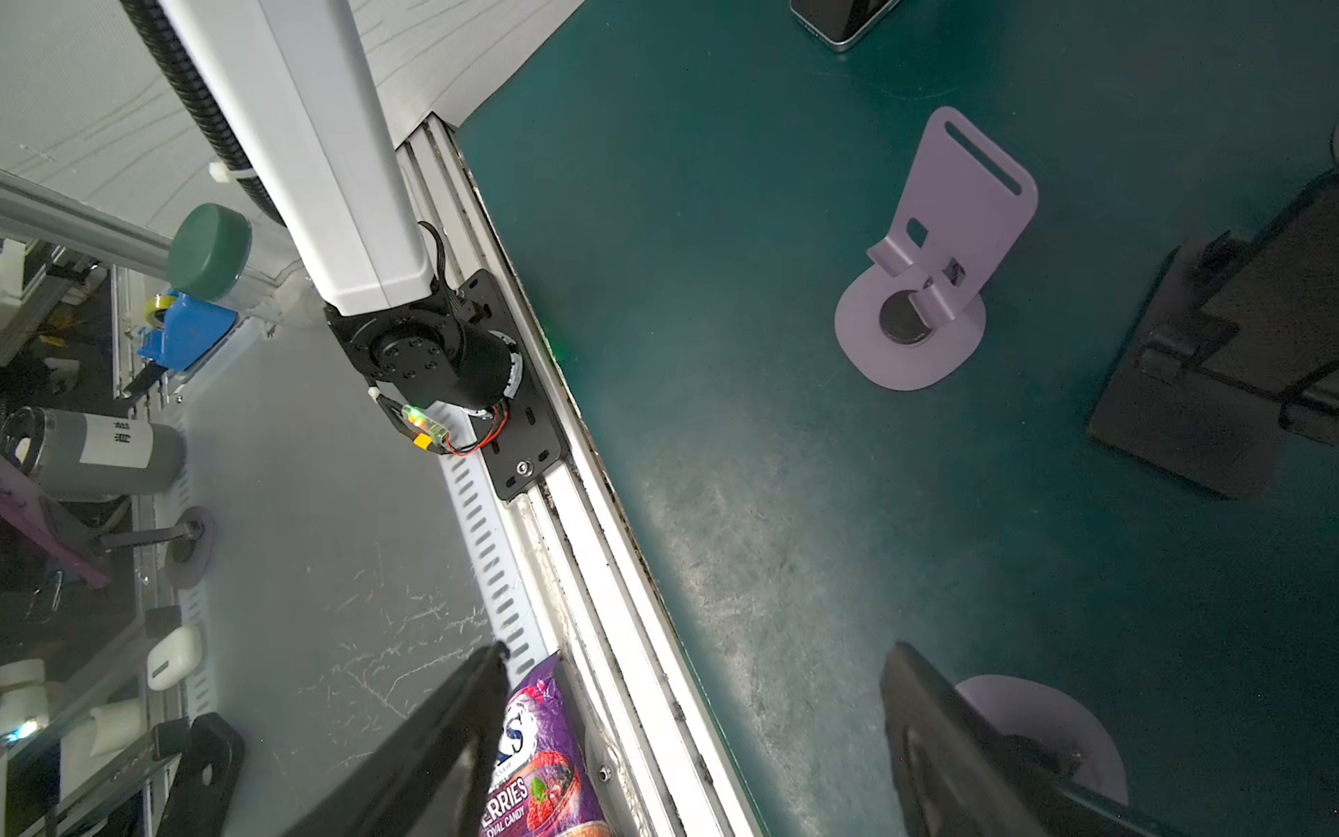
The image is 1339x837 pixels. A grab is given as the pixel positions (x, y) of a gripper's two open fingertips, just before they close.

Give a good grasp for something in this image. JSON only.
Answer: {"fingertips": [[886, 151], [1066, 249]]}

